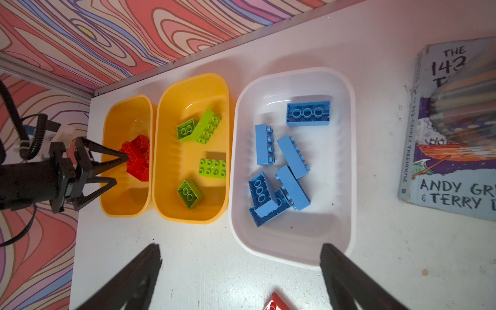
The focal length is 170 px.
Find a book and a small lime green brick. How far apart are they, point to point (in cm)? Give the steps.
Book: at (434, 176), depth: about 20.8 cm
Small lime green brick: at (192, 196), depth: about 34.1 cm
Offset in the image plane: about 33.1 cm
Depth offset = 34.1 - 20.8 = 13.3 cm
Distance = sqrt(offset in the image plane^2 + depth offset^2) = sqrt(33.1^2 + 13.3^2) = 35.7 cm
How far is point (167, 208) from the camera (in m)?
0.332
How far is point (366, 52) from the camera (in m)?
0.273
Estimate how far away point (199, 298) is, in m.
0.336
